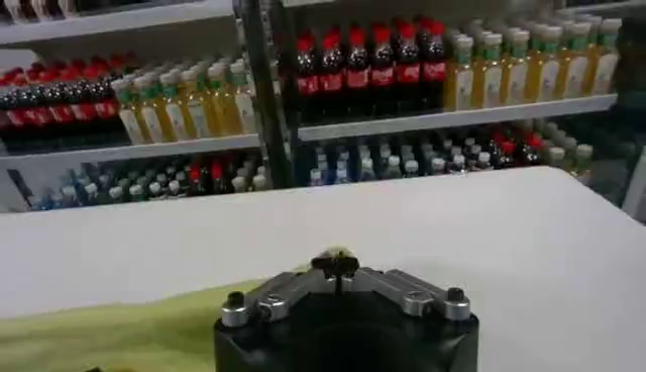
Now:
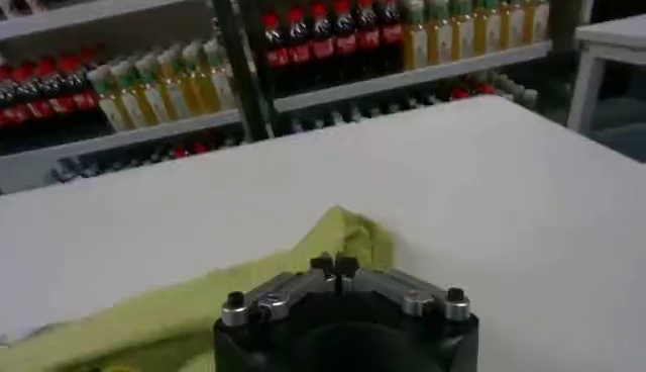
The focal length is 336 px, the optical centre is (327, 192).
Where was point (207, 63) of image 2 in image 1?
[232, 83]
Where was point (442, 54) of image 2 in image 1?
[488, 97]
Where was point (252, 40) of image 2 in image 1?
[283, 64]
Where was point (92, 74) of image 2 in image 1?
[116, 83]
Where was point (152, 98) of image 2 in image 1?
[173, 114]
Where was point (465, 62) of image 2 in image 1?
[513, 108]
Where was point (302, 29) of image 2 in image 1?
[336, 57]
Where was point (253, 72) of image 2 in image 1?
[278, 97]
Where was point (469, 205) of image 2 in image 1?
[528, 351]
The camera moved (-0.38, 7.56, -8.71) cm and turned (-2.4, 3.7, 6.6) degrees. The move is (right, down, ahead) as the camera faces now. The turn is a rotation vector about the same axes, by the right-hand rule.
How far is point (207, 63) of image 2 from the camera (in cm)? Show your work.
Same point in image 1: (232, 83)
Lens distortion: small
With the camera's turn undone = (232, 83) rotated by (2.4, -3.7, -6.6) degrees = (193, 78)
Disparity in y = 78 - 63 = 15 px
Pixels from centre = 78 - 192 = -114 px
Depth = (focal length · move down - pixels from centre · move ahead) / disparity = (336 · 7.56 - (-114) · (-8.71)) / 15 = (2540.16 - 992.94) / 15 = 1547.22 / 15 = 103.1 cm
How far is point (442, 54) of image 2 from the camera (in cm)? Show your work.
Same point in image 1: (488, 97)
Lens distortion: small
With the camera's turn undone = (488, 97) rotated by (2.4, -3.7, -6.6) degrees = (452, 68)
Disparity in y = 68 - 54 = 14 px
Pixels from centre = 68 - 192 = -124 px
Depth = (focal length · move down - pixels from centre · move ahead) / disparity = (336 · 7.56 - (-124) · (-8.71)) / 14 = (2540.16 - 1080.04) / 14 = 1460.12 / 14 = 104.3 cm
